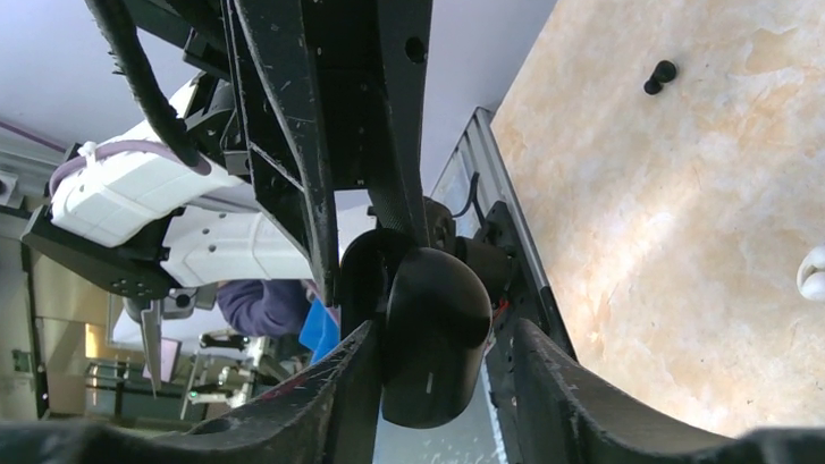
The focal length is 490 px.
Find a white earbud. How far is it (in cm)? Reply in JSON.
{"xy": [821, 285], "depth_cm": 23.1}
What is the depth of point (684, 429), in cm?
7.2
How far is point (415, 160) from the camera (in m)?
0.156
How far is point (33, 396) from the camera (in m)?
3.941
